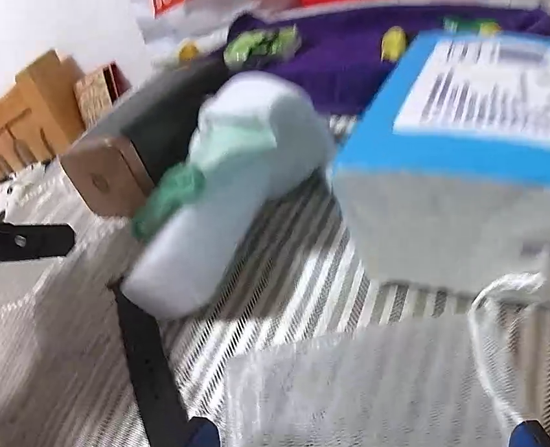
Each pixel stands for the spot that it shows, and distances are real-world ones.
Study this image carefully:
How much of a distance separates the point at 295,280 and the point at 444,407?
0.086 metres

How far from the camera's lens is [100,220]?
0.970ft

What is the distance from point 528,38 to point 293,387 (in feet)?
0.726

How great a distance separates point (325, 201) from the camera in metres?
0.209

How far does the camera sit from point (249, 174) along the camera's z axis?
181 mm

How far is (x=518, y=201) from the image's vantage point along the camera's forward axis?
99mm

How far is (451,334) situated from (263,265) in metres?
0.094

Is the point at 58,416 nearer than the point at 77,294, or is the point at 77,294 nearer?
the point at 58,416

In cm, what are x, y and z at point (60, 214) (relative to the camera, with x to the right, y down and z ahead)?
(-20.8, -2.0, 34.7)

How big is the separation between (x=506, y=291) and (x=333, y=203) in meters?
0.102

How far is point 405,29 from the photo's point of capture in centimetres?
38.5

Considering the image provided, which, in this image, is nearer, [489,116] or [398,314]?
[489,116]

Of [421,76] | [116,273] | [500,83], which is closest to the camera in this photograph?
[500,83]

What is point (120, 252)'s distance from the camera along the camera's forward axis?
0.821 feet

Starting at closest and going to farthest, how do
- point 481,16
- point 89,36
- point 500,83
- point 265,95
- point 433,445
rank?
point 433,445 < point 500,83 < point 265,95 < point 481,16 < point 89,36

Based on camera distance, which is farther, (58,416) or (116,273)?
(116,273)

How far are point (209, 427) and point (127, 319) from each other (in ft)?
0.387

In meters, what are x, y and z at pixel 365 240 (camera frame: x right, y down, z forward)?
(0.032, 0.006, 0.140)

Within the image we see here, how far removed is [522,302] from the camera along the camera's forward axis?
125 millimetres

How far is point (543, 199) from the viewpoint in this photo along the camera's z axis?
9.3 cm

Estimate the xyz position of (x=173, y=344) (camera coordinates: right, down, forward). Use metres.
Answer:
(-0.049, 0.053, 0.175)

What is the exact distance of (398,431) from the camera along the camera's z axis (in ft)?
0.367

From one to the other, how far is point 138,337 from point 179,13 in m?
0.512
